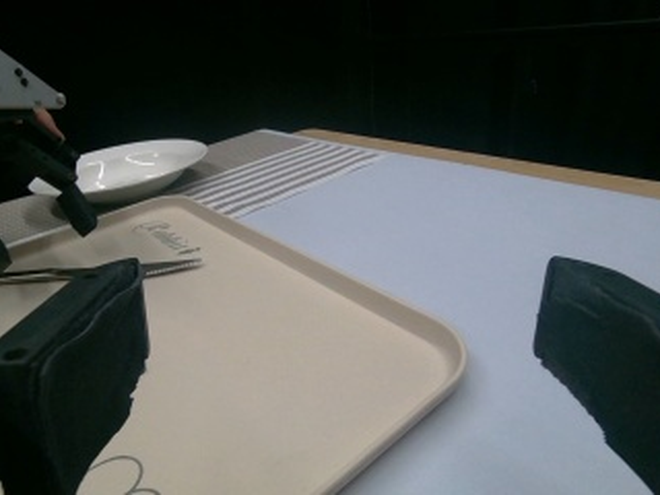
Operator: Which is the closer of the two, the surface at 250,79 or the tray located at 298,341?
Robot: tray located at 298,341
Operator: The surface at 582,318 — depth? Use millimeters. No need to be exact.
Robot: 85
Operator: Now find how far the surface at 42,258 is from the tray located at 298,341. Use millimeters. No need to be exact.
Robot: 277
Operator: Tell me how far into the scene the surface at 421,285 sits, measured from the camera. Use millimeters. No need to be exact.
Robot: 312
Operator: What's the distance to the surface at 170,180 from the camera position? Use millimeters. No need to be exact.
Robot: 508
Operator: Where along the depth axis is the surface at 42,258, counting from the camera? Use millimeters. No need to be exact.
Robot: 389
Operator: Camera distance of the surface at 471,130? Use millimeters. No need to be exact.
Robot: 1243
